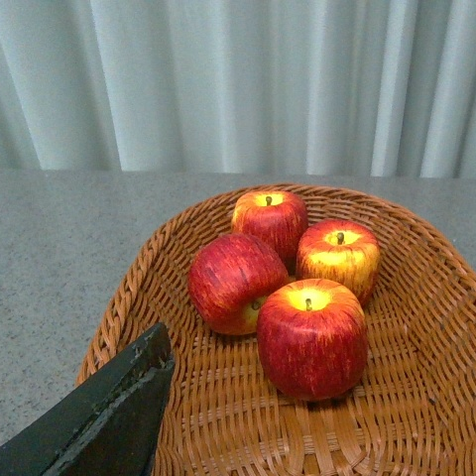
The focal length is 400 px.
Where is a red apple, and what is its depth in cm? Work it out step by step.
Position in the image: (338, 250)
Endpoints: (300, 238), (377, 271)
Span in pixels = sqrt((377 - 300)^2 + (271 - 238)^2) = 84 px
Real span: about 6.3 cm
Depth = focal length * real span / span in pixels = 400 * 6.3 / 84 = 30.0 cm
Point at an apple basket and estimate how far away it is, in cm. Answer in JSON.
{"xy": [428, 411], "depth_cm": 24.1}
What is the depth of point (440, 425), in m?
0.231
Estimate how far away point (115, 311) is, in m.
0.238
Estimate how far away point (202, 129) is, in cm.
62.5
